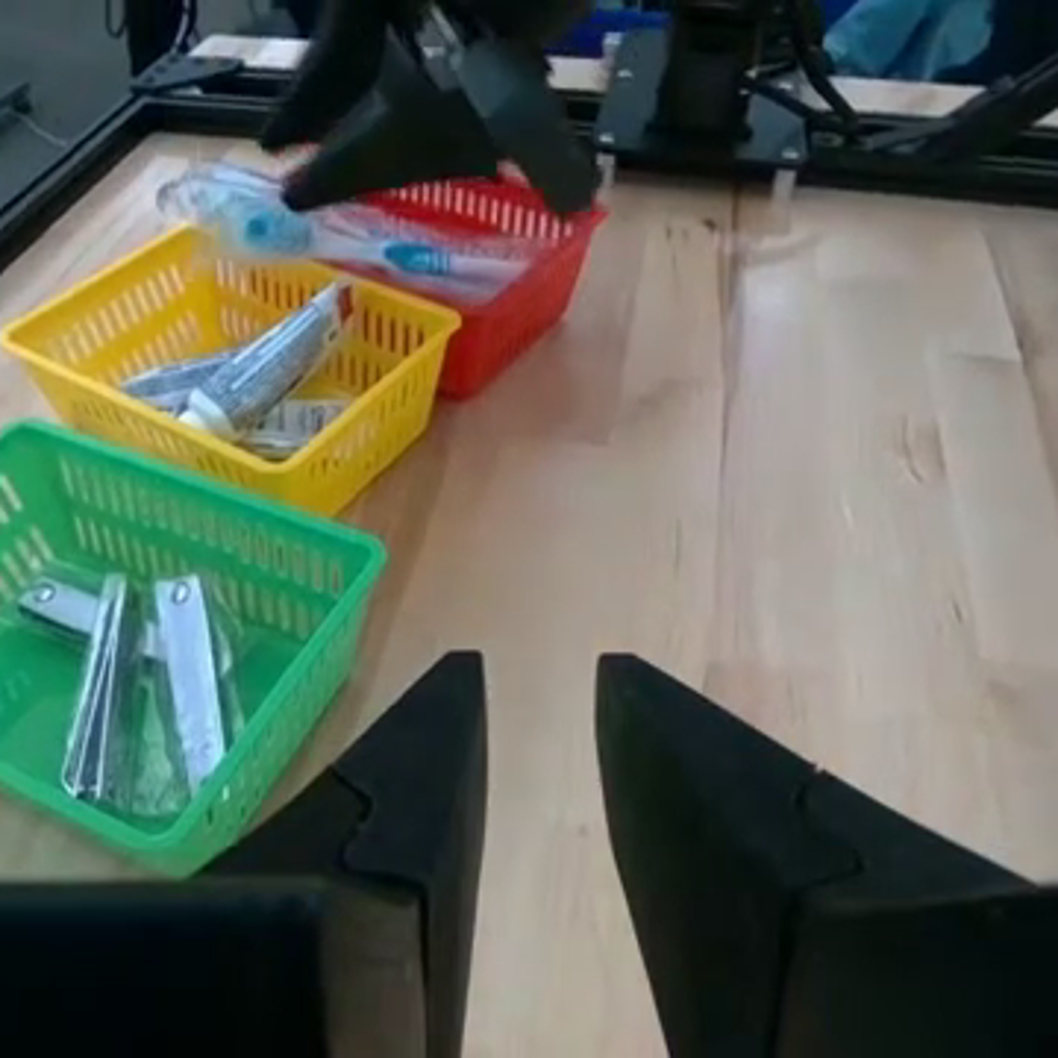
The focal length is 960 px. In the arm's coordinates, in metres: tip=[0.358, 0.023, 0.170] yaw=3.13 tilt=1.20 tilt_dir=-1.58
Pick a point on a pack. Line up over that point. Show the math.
Pack: pixel (230, 204)
Spot straight below the gripper: below the image
Gap right in the image ~ -0.102 m
Gap up in the image ~ 0.302 m
Image right, in the arm's axes = (cos(yaw), sin(yaw)) = (cos(3.13), sin(3.13)) = (-1.000, 0.012)
Image up, in the arm's axes = (-sin(yaw), cos(yaw)) = (-0.012, -1.000)
Move = gap right * image right + gap up * image up = -0.102 * (-1.000, 0.012) + 0.302 * (-0.012, -1.000) = (0.098, -0.303) m
Target = tip + move = (0.358, 0.023) + (0.098, -0.303) = (0.456, -0.280) m
Length of the move = sqrt(0.098**2 + (-0.303)**2) = 0.318 m
Lined up to begin with (within 0.02 m)? 0.318 >= 0.02, so no
